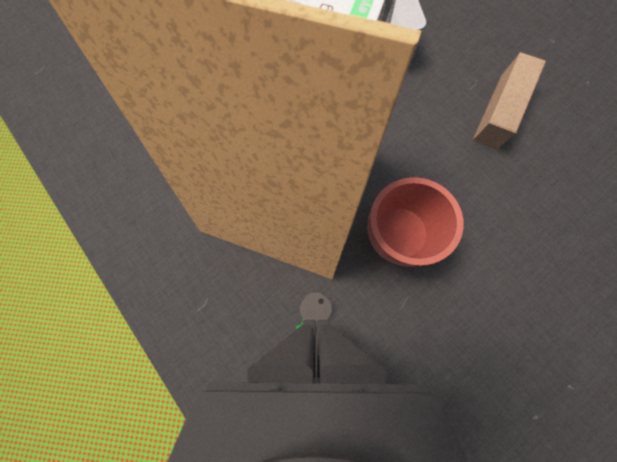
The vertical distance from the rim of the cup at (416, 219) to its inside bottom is 4 centimetres.
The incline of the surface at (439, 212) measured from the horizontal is 84 degrees.
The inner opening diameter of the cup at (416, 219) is 5 centimetres.
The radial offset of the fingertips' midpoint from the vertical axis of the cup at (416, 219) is 9 centimetres.
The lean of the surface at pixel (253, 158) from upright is 17 degrees.
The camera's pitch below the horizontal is 77 degrees.
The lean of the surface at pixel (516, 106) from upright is 90 degrees.
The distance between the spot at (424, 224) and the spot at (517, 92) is 11 centimetres.
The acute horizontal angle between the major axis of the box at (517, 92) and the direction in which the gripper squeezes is 62 degrees.
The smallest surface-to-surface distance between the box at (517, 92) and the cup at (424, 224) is 7 centimetres.
